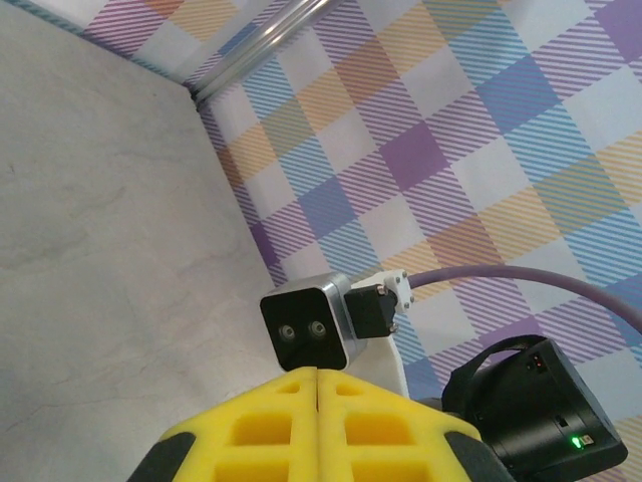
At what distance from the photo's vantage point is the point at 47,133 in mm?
420

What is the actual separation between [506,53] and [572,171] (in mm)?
204

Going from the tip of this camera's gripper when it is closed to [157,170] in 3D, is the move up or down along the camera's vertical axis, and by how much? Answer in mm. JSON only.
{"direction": "up", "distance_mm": 136}

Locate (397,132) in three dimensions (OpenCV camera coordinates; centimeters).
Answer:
(13.9, -18.6, 66.6)

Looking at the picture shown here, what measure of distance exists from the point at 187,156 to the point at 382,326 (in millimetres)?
541

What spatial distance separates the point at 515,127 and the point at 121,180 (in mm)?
561

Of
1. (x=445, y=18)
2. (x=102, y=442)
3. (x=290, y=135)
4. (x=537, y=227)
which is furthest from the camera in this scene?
(x=290, y=135)

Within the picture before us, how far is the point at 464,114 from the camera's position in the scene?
622mm

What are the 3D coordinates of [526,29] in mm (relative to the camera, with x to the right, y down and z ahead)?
(316, -319, 585)

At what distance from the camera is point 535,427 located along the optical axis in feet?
0.622

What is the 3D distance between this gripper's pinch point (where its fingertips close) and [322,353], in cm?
8.7

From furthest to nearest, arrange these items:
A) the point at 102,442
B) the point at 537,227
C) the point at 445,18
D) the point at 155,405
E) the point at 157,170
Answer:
the point at 445,18, the point at 537,227, the point at 157,170, the point at 155,405, the point at 102,442

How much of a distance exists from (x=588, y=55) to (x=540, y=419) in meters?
0.578

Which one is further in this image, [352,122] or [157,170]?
[352,122]

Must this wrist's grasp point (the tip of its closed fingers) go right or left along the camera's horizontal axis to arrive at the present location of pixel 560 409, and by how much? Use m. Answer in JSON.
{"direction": "right", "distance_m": 0.116}

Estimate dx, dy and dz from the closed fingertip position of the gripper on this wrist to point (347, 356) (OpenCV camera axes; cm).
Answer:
(1.3, 1.5, 8.0)

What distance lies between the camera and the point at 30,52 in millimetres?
453

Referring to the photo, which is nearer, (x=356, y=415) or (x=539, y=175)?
(x=356, y=415)

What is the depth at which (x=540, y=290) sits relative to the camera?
587mm

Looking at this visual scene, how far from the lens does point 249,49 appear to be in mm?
742

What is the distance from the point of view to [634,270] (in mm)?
542

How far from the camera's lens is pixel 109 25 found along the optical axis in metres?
0.581

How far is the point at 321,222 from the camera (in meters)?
0.721

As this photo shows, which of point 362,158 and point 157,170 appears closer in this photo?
point 157,170

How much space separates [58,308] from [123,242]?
0.369 ft

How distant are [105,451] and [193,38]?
2.089 ft

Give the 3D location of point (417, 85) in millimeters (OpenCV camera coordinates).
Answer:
(170, -259, 650)
